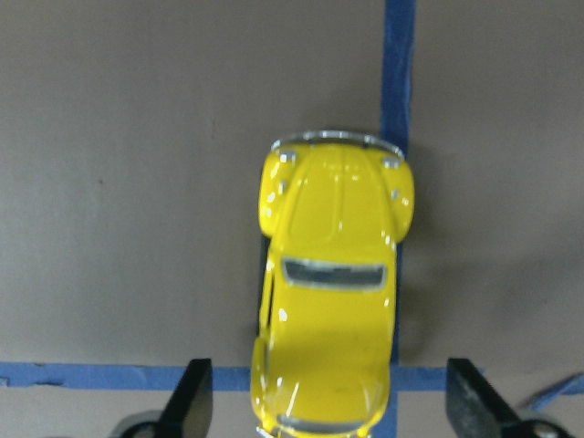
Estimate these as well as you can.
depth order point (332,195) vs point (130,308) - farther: Point (130,308).
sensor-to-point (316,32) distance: 142 millimetres.
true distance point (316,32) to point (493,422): 129 millimetres.
